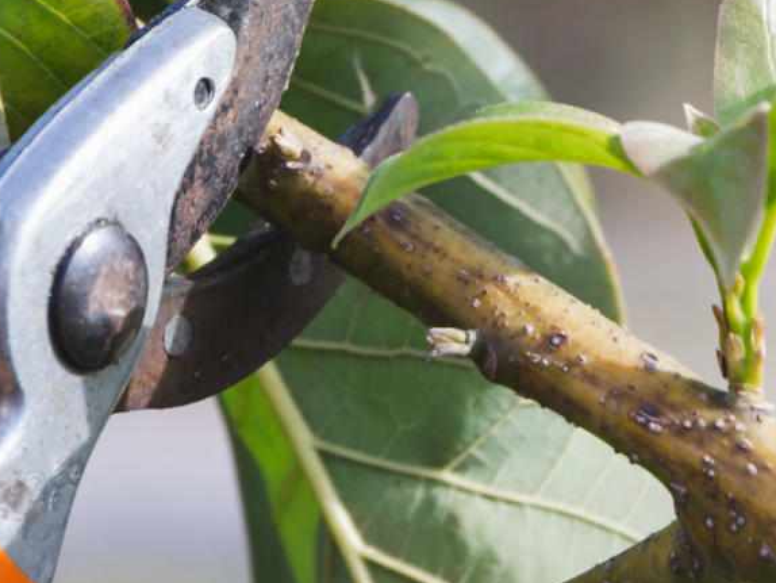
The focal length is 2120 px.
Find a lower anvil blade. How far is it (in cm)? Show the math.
Location: (249, 295)
Edges: (146, 407), (417, 107)
Size in pixels = √((417 - 146)² + (407 - 107)²) = 404 px
Physical size ≈ 5.2 cm
Depth = focal length · physical size / size in pixels = 2120 · 5.2 / 404 = 27.3 cm
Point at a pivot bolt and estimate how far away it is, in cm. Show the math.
Location: (99, 298)
Edges: (84, 371), (112, 221)
Size in pixels = √((112 - 84)² + (371 - 221)²) = 153 px
Physical size ≈ 1.7 cm
Depth = focal length · physical size / size in pixels = 2120 · 1.7 / 153 = 23.6 cm
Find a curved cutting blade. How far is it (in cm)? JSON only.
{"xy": [260, 33], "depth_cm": 26.1}
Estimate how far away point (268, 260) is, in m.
0.27
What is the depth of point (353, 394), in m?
0.32
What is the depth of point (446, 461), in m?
0.31
